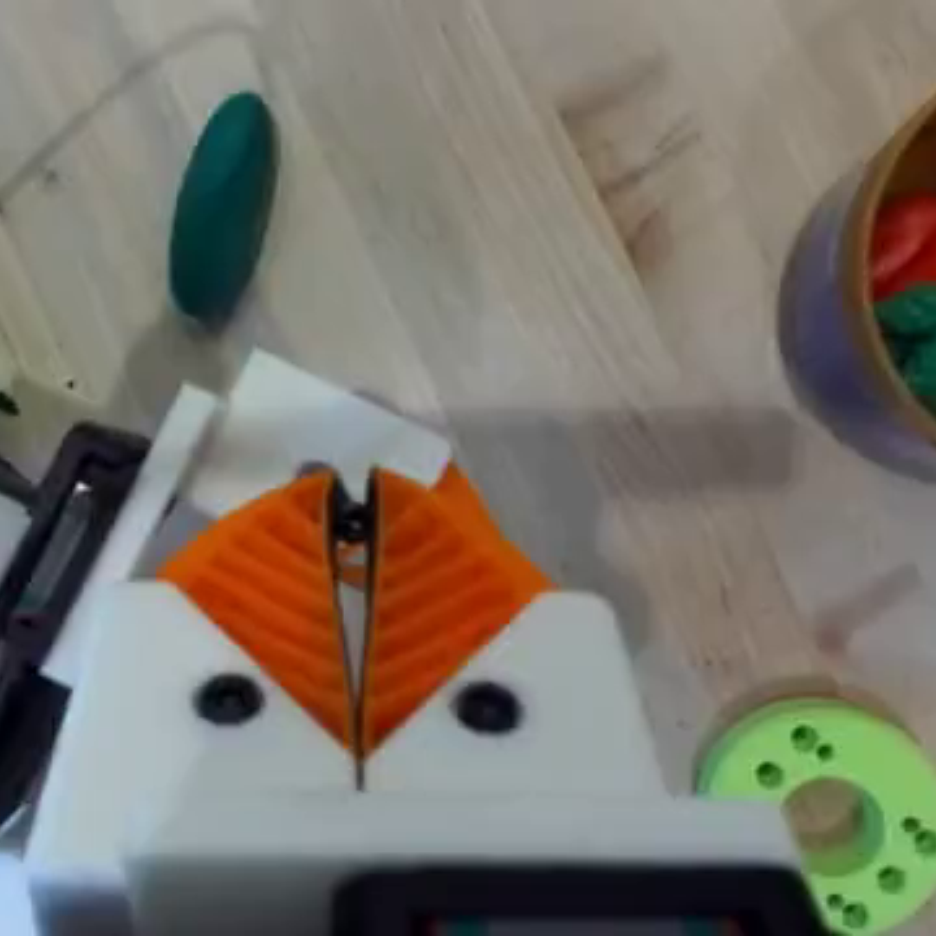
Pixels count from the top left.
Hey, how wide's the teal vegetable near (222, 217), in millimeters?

About 38 millimeters.

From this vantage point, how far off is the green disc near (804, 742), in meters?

Its depth is about 0.362 meters.

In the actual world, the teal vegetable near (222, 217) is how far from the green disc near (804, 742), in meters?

Somewhere around 0.301 meters.

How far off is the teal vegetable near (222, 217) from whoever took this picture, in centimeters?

Depth: 37.2 centimeters.

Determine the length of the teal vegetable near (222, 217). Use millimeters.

Probably 92 millimeters.

